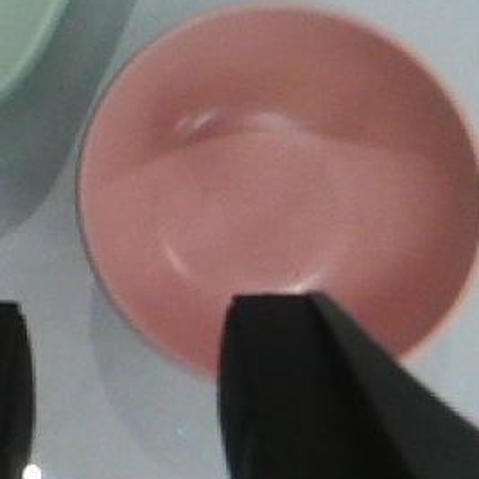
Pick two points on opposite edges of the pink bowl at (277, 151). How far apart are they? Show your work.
Actual size ≈ 13.2 cm
Edge pixels: (80, 205), (477, 161)
Apparent size = √((477 - 80)² + (205 - 161)²) = 399 px
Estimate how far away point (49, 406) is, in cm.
33.9
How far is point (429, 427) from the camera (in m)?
0.080
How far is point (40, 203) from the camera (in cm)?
35.4
